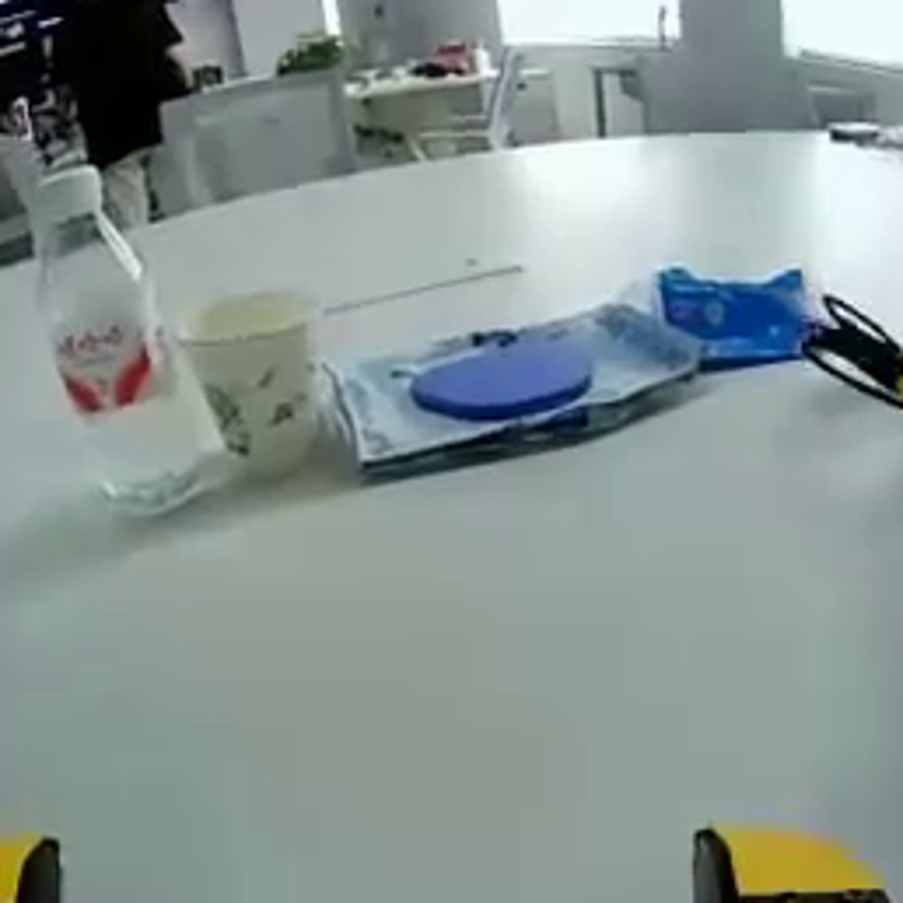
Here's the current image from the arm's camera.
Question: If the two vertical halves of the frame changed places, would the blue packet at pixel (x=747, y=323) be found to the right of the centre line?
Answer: No.

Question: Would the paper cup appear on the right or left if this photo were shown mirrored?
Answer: Right.

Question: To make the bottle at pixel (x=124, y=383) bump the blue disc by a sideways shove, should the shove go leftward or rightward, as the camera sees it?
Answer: Rightward.

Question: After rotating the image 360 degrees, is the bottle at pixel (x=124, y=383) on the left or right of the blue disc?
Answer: Left.

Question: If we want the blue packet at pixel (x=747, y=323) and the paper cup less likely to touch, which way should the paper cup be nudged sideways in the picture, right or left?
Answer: Left.

